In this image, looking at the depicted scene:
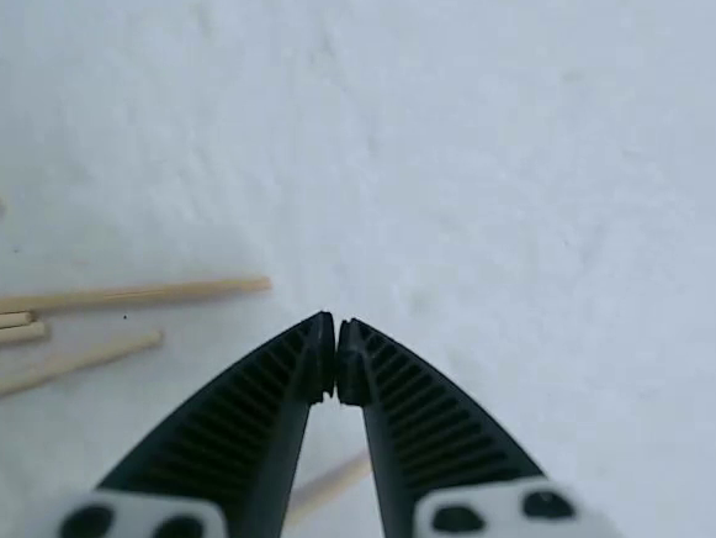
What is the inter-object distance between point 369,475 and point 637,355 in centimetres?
10.1

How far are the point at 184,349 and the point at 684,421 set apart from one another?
0.569 ft

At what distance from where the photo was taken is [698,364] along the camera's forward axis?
0.19 m

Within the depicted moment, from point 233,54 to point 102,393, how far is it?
0.405 feet

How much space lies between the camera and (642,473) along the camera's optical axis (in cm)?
19.1

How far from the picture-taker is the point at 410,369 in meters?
0.11

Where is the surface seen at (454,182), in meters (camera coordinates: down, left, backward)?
(-0.029, -0.032, -0.185)

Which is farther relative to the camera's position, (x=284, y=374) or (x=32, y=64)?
(x=32, y=64)

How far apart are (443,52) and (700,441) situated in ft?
0.52

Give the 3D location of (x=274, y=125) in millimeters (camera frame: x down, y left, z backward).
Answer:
(-48, 28, -186)

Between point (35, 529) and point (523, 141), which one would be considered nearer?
point (35, 529)

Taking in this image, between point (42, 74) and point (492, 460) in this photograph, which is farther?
point (42, 74)

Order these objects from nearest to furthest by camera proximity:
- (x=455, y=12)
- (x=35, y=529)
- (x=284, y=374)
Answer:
(x=35, y=529) → (x=284, y=374) → (x=455, y=12)

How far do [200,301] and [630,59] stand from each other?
16.4cm

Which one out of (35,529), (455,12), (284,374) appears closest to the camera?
(35,529)

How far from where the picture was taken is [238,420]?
99 mm

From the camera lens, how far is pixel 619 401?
0.621ft

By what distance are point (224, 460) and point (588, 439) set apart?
0.477ft

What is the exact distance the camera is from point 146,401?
196mm

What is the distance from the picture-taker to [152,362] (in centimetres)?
19.4

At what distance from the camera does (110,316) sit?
19.3cm

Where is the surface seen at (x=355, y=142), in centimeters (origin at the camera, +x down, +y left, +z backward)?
(-4.2, 0.1, -18.5)

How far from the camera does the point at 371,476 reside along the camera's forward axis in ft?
0.64
